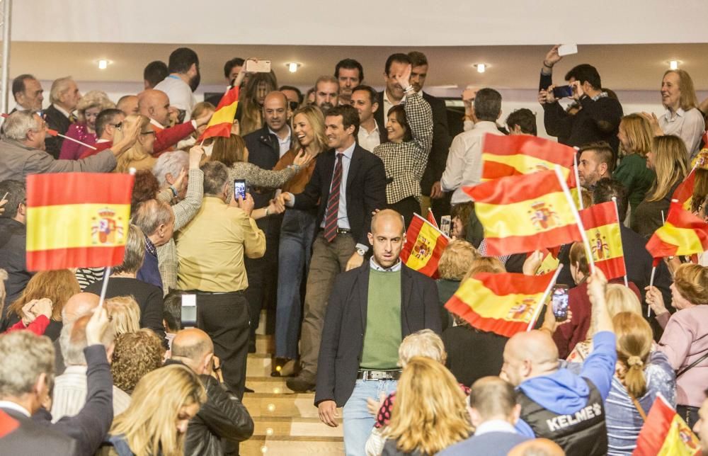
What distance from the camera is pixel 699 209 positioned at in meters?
8.98

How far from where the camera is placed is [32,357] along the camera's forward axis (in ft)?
14.5

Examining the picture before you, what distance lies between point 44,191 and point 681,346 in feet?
13.6

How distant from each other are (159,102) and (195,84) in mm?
1305

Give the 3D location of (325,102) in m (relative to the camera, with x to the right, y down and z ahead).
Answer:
(-0.29, -1.28, 10.70)

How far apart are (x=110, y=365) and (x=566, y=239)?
2443 millimetres

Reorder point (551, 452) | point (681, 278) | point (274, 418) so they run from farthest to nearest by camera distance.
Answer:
point (274, 418)
point (681, 278)
point (551, 452)

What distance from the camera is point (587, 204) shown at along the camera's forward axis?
832 centimetres

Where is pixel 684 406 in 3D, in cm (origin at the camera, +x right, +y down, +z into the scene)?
(220, 118, 696)

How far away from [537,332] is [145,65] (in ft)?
29.8

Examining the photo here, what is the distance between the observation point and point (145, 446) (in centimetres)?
479

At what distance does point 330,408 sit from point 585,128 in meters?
5.16

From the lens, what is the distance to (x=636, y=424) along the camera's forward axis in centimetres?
563

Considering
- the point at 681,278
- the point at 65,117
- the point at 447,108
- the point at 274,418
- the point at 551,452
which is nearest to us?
the point at 551,452

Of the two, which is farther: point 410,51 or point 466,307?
point 410,51

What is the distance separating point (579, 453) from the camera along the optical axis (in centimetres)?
496

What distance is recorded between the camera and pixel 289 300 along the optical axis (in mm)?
9438

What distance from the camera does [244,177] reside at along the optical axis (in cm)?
918

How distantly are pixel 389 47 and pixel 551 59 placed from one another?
6.35 feet

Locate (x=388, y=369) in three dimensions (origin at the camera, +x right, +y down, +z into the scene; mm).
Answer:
(225, 928, 6848)

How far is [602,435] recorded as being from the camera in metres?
5.03

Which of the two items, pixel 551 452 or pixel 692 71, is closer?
pixel 551 452
